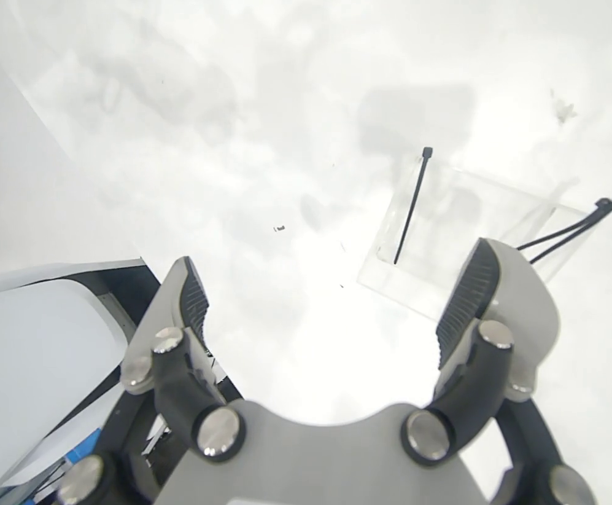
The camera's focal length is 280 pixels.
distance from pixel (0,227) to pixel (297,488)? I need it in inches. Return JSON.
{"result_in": 119.5}

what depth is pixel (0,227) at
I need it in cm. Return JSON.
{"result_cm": 214.0}

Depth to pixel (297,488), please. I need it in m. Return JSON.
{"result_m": 0.054}

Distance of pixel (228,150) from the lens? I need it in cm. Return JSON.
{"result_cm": 24.3}

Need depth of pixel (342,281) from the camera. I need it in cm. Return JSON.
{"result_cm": 23.8}

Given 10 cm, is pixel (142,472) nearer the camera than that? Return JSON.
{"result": true}

